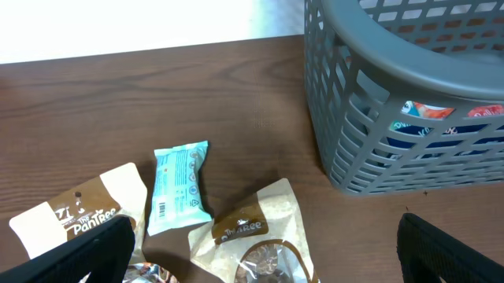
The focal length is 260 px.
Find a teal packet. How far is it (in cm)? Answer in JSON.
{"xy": [177, 211], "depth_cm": 33.7}
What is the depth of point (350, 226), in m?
0.343
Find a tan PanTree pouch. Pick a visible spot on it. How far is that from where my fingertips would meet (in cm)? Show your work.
Where the fingertips would meet: pixel (251, 232), depth ≈ 9.5 cm
Tan PanTree pouch: pixel (249, 246), depth ≈ 29.4 cm
Ahead = object depth − fingertip depth = 29.4 − 9.5 = 19.9 cm
Right of the fingertips ≈ -0.4 cm
Down from the fingertips ≈ 8.7 cm
Total distance = √(ahead² + right² + down²) = √(19.9² + (-0.4)² + 8.7²) = 21.7 cm
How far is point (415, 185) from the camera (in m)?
0.293
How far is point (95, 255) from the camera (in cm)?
7.2
